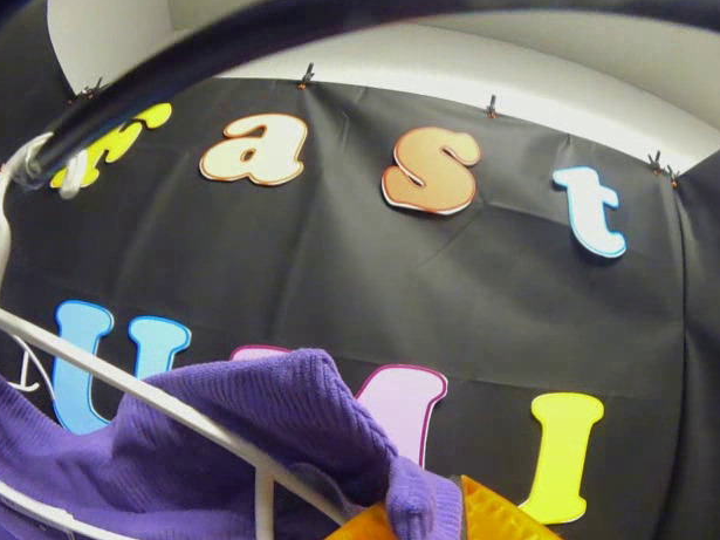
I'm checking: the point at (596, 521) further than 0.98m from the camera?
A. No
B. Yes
A. No

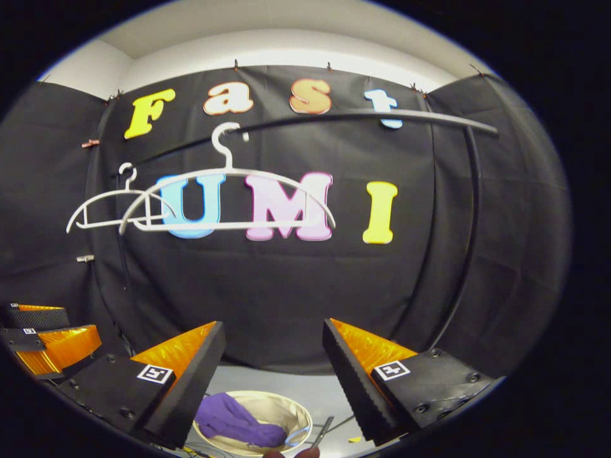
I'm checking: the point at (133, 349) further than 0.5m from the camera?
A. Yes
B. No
A. Yes

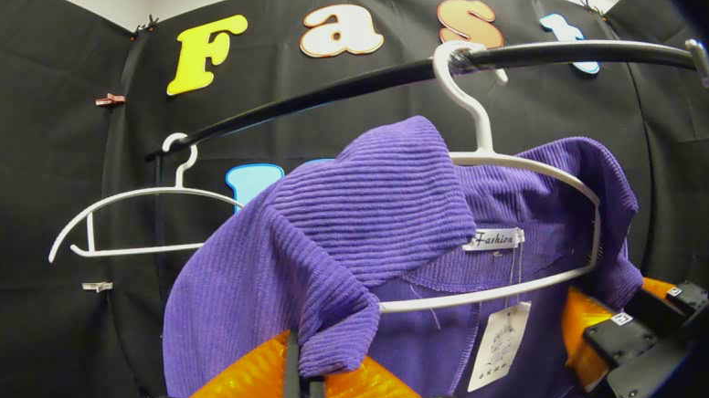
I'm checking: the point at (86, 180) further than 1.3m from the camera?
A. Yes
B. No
B. No

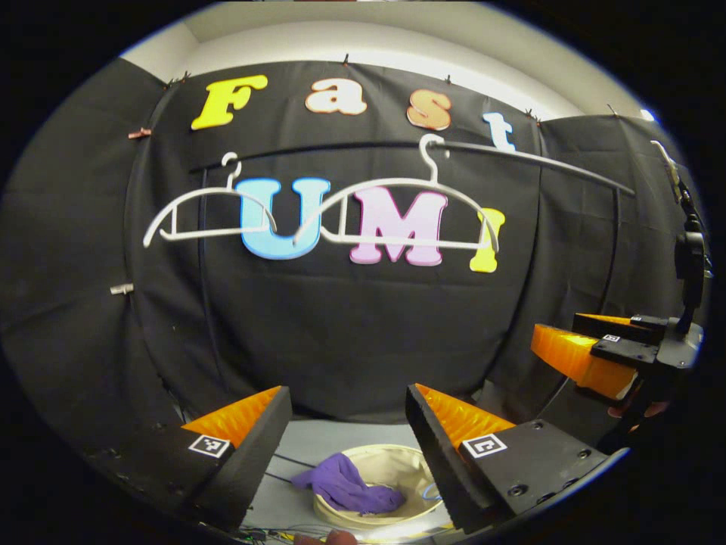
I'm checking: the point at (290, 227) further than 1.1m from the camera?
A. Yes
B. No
B. No

